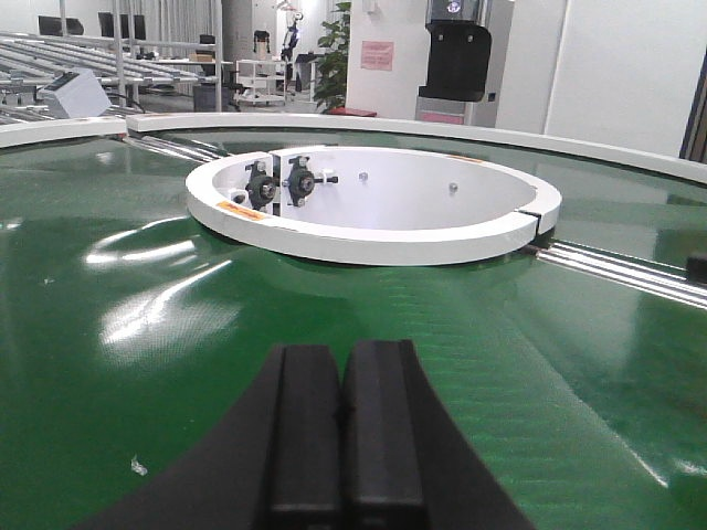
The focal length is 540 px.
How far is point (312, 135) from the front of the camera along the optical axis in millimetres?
1537

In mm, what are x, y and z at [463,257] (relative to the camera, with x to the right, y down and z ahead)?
(146, 22, 657)

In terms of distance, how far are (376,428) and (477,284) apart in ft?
1.781

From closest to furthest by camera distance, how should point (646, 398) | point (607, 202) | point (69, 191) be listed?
point (646, 398) → point (69, 191) → point (607, 202)

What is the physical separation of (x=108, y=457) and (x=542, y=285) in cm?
48.0

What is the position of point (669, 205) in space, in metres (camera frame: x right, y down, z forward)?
(0.602, -0.063, 1.007)

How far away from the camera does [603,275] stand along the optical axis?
0.669m

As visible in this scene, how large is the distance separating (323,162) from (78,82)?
3.120ft

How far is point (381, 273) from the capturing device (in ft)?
2.049

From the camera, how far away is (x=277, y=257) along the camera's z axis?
0.653 m

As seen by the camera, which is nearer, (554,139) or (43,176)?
(43,176)

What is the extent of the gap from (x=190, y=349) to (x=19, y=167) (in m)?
0.745

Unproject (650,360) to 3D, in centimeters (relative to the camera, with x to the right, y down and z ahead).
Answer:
(27.1, 10.6, 48.2)

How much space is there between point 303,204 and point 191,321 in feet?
2.144

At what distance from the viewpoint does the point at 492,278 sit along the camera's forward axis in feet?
2.069

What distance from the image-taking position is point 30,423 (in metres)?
0.354

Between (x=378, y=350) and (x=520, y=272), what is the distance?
0.587m

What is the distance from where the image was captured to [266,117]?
159.1 centimetres

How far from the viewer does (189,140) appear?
4.331 feet

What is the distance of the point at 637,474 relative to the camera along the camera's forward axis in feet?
1.138

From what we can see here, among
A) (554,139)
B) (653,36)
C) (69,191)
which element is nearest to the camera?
(69,191)

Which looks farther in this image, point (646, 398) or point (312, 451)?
point (646, 398)
